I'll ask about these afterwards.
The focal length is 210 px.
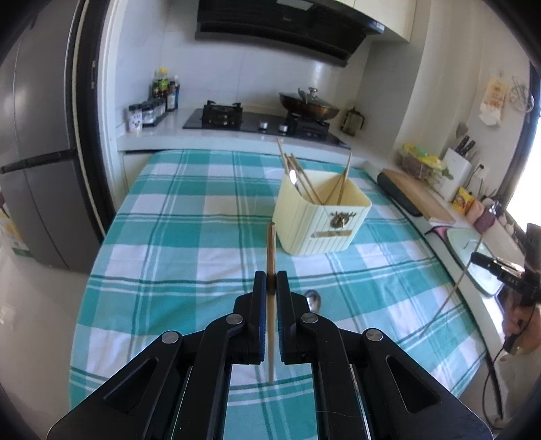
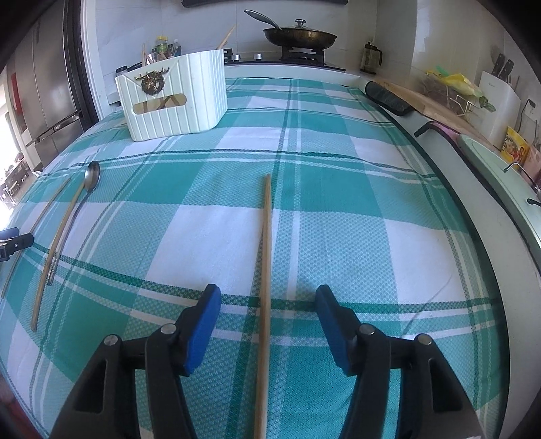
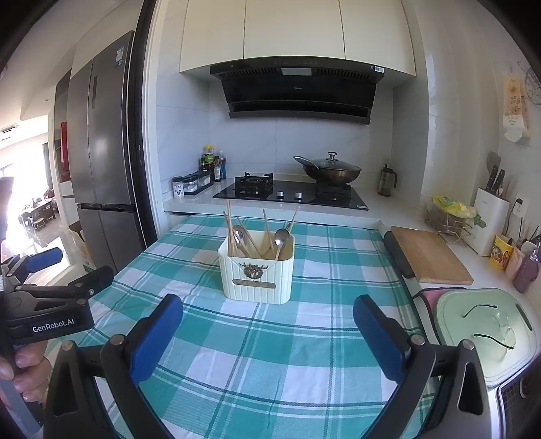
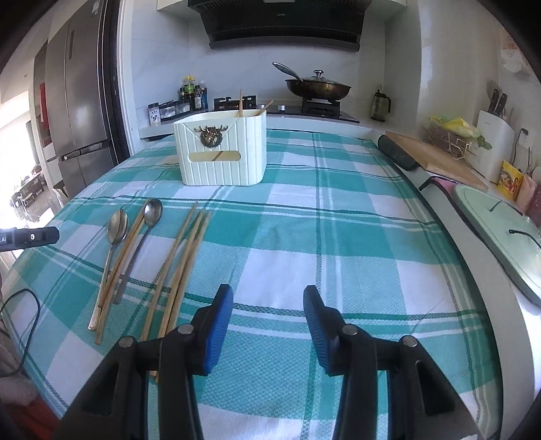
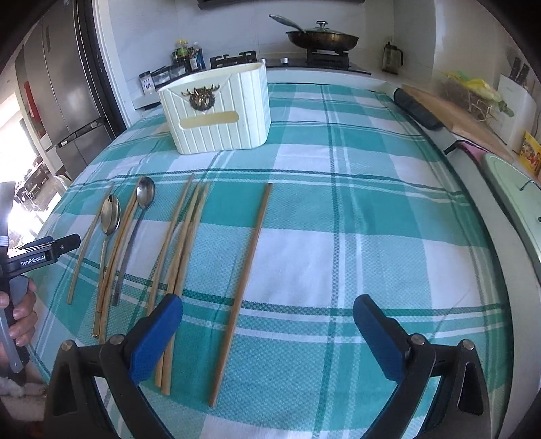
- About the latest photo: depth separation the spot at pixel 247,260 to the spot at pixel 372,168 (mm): 68
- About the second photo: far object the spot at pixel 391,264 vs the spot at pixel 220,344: spot at pixel 391,264
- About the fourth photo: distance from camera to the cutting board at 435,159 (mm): 337
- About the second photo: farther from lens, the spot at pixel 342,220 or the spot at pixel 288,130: spot at pixel 288,130
